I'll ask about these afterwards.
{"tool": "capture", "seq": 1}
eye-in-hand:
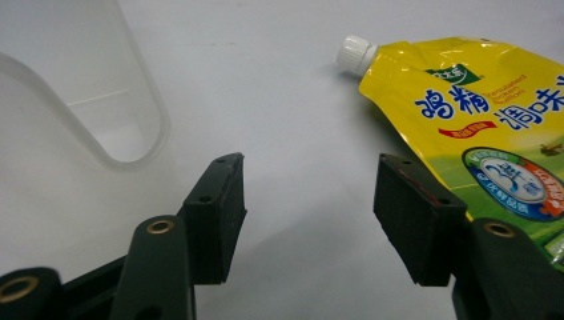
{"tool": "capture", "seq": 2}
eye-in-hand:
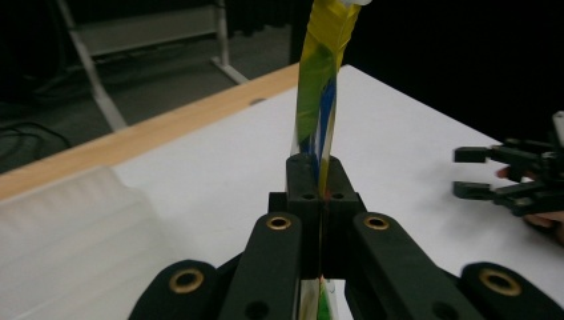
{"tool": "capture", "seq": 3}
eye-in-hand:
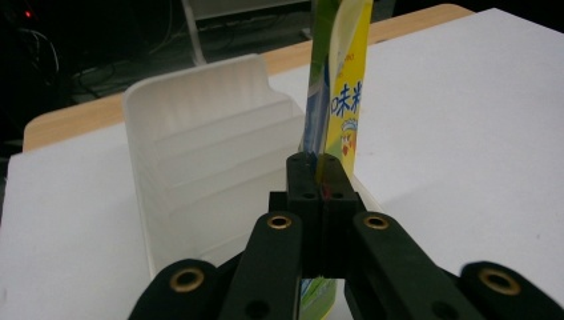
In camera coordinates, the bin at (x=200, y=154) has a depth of 28 centimetres.
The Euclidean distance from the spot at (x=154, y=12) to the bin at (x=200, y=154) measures 161 centimetres.
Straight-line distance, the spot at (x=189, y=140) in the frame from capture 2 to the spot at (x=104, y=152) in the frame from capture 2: 13 centimetres.
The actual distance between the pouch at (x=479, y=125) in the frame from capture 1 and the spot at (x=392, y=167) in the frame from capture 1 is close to 10 centimetres.
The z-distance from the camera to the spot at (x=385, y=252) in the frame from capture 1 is 12 centimetres.
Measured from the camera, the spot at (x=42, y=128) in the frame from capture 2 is 135 centimetres away.
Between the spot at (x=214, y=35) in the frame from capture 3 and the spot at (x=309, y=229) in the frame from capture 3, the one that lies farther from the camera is the spot at (x=214, y=35) in the frame from capture 3.
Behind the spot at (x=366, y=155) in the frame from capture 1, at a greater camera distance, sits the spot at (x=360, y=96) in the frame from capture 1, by 3 centimetres.
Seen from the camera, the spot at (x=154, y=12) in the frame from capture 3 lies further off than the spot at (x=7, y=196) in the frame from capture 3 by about 127 centimetres.
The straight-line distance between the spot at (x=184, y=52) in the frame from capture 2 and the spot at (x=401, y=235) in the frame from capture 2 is 214 centimetres.
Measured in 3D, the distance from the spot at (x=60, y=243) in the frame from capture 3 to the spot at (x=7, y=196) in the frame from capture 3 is 9 centimetres.
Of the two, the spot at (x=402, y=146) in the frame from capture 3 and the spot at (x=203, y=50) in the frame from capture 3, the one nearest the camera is the spot at (x=402, y=146) in the frame from capture 3.
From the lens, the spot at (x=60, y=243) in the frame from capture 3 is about 24 centimetres away.
